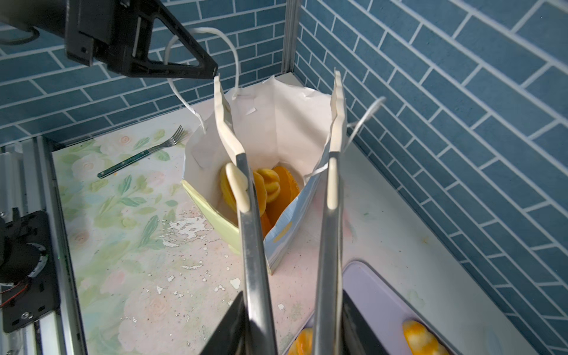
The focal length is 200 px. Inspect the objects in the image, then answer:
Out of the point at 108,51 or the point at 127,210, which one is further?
the point at 127,210

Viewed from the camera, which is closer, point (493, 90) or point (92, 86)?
point (493, 90)

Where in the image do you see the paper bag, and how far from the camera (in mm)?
(292,122), 341 mm

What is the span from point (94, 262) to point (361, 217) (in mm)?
586

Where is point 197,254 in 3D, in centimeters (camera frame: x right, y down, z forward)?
(-19.4, 13.7, 42.4)

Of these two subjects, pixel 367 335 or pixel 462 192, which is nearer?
pixel 367 335

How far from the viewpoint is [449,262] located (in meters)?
0.482

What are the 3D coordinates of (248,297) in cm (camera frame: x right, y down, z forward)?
(-1.5, 3.7, 7.1)

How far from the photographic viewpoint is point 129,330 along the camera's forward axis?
1.167 feet

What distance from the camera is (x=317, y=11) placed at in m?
0.550

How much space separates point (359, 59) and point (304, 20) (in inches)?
9.13

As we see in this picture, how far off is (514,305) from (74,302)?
2.916 feet

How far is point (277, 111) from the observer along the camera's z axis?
0.342m

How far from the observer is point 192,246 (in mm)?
430

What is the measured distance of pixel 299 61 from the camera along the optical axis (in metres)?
0.700

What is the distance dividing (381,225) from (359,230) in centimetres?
6.2

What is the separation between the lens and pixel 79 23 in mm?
132

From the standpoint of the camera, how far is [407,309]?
421 millimetres
